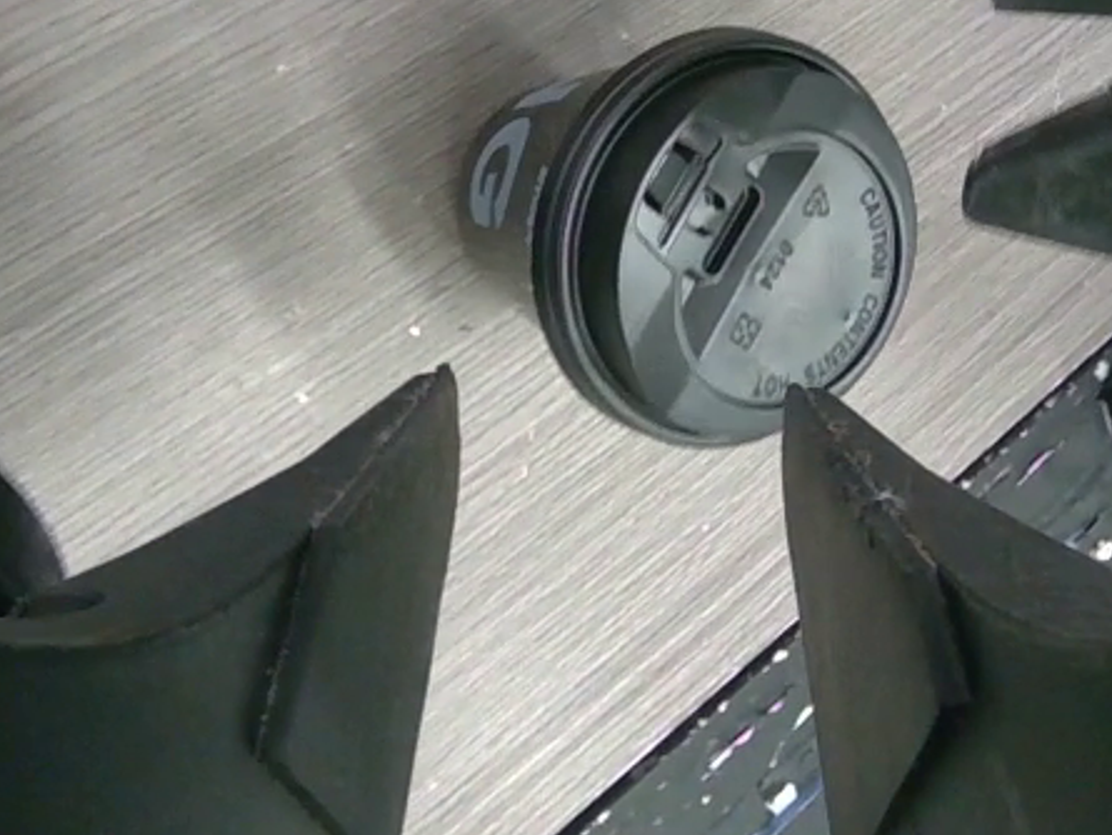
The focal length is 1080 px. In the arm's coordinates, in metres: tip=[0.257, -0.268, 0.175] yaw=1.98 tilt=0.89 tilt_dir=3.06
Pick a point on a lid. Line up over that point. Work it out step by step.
Lid: at (748, 213)
Spot straight below the gripper: (323, 275)
Gap right in the image ≈ 0.059 m
Gap up in the image ≈ 0.020 m
Image right, in the arm's axes = (cos(yaw), sin(yaw)) = (cos(1.98), sin(1.98)) = (-0.398, 0.917)
Image up, in the arm's axes = (-sin(yaw), cos(yaw)) = (-0.917, -0.398)
Move = gap right × image right + gap up × image up = 0.059 × (-0.398, 0.917) + 0.020 × (-0.917, -0.398) = (-0.042, 0.046) m
New position = tip + move = (0.257, -0.268) + (-0.042, 0.046) = (0.215, -0.222) m
Distance to move = √((-0.042)² + 0.046²) = 0.062 m
Lined up before the move (within 0.02 m)? 0.062 ≥ 0.02, so no
